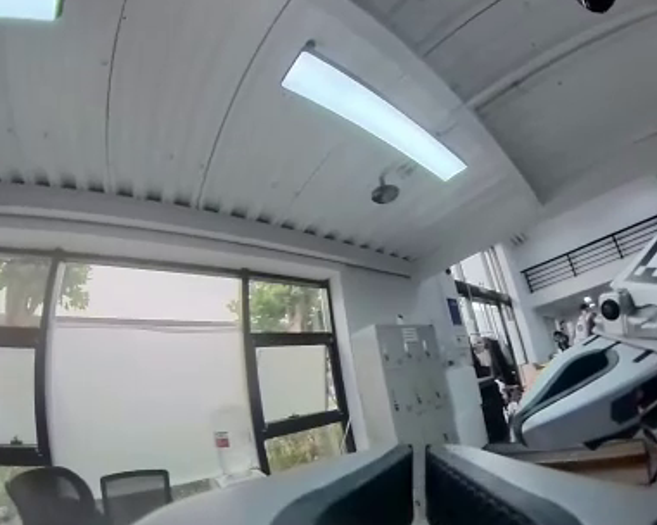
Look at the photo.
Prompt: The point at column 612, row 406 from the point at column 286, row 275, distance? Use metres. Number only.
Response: 2.93

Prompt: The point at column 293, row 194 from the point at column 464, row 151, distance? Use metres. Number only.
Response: 1.45

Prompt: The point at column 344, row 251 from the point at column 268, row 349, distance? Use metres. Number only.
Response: 1.31

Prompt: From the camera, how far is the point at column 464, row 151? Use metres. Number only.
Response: 1.86

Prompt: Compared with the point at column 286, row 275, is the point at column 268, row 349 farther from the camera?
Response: no

